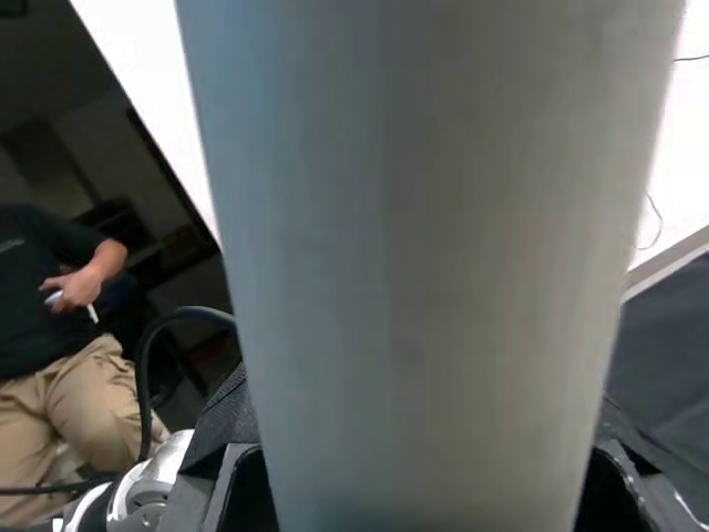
Of the two, the spot at pixel (x=627, y=48) and the spot at pixel (x=39, y=392), which one is farther back? The spot at pixel (x=39, y=392).
Is the spot at pixel (x=196, y=490) less than 10 cm from the camera? Yep.
distance from camera to the spot at pixel (x=444, y=81)? 3.8 cm.
Next: the spot at pixel (x=320, y=328) or the spot at pixel (x=152, y=503), which is closer to the camera? The spot at pixel (x=320, y=328).
What is the depth value of the spot at pixel (x=483, y=268)? 4.4 cm.
